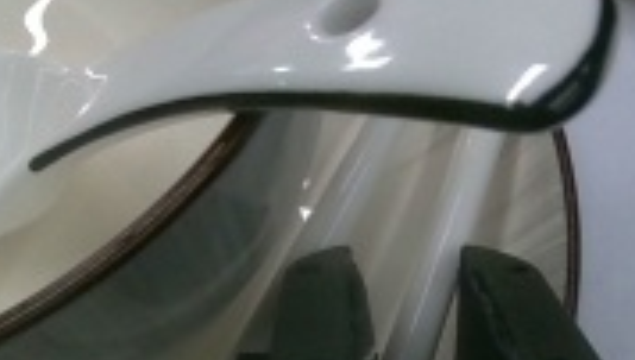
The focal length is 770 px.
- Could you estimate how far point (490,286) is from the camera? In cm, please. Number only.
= 8.9
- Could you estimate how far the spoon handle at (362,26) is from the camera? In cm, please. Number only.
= 6.8
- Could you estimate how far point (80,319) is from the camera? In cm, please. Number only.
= 7.2
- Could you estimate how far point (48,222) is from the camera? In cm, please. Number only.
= 14.6
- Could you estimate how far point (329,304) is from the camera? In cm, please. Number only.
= 8.6
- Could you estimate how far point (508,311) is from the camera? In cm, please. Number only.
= 8.3
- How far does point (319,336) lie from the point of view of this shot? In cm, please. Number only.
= 7.9
